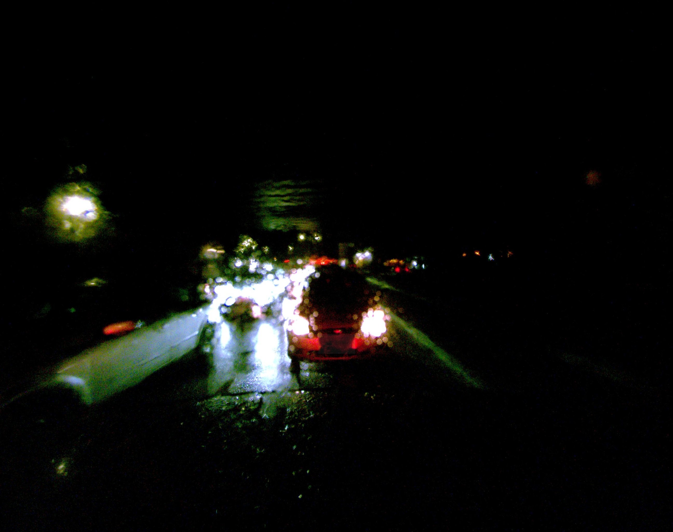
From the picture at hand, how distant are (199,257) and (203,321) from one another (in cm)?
1960

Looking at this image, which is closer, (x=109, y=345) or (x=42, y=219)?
(x=109, y=345)

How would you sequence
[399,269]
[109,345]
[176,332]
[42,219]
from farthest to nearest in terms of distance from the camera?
1. [399,269]
2. [42,219]
3. [176,332]
4. [109,345]

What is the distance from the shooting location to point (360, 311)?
4.21 meters

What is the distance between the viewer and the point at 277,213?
15176 millimetres

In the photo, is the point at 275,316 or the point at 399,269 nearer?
the point at 275,316

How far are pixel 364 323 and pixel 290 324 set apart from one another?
1.20 meters

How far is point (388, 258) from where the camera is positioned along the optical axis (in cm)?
7234

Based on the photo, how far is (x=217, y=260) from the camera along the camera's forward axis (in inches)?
947

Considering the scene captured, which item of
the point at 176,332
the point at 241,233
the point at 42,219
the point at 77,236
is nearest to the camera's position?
the point at 176,332

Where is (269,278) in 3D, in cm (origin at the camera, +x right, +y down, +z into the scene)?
(-285, 40, 982)

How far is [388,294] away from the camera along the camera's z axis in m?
11.8

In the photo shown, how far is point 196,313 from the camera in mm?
4145

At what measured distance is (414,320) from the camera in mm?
6418

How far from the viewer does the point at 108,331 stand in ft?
8.82

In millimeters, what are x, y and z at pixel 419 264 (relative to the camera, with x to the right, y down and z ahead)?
(20981, -1106, 60299)

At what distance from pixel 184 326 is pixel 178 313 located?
291mm

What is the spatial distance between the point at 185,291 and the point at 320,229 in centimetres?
1860

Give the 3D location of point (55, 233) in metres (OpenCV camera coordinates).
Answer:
(-12.01, -1.50, 10.06)

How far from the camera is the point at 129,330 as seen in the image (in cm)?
256

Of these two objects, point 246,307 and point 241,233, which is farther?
point 241,233

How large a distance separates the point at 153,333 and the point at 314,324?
2.10 metres

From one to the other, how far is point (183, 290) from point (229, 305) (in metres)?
4.08
